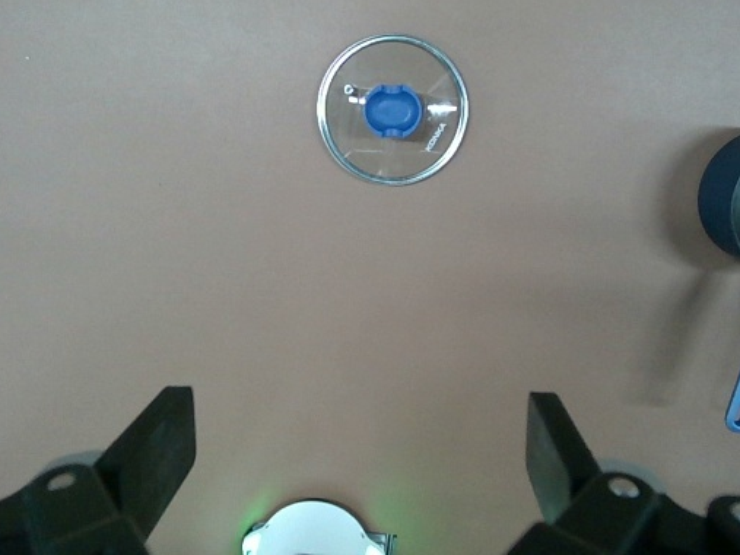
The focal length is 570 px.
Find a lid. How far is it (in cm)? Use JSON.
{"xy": [390, 95], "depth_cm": 59.5}
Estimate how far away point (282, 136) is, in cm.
66.3
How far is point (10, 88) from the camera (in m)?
0.657
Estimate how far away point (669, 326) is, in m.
0.697
